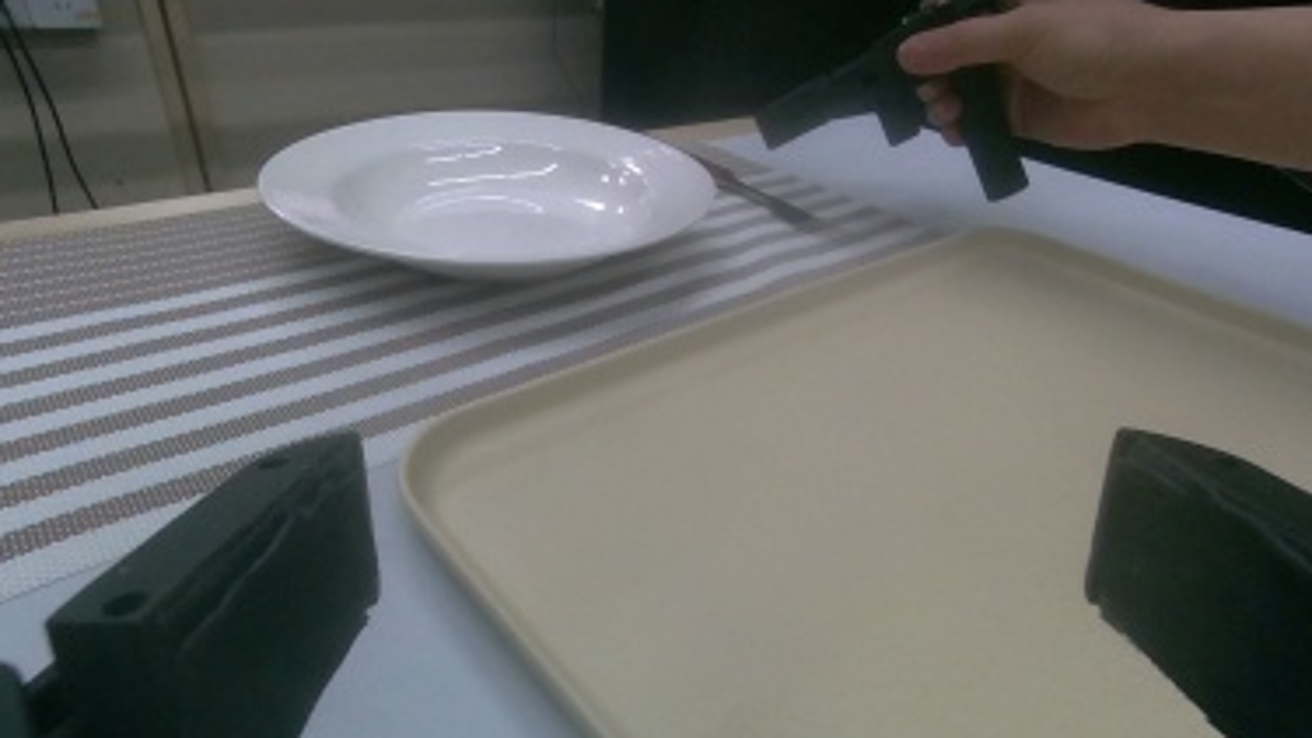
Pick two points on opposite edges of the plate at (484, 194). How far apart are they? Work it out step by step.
Actual size ≈ 20.2 cm
Opposite edges: (264, 195), (711, 195)
Apparent size = 711 − 264 = 447 px
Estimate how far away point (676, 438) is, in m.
0.26
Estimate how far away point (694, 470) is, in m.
0.24
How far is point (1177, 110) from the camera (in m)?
0.34
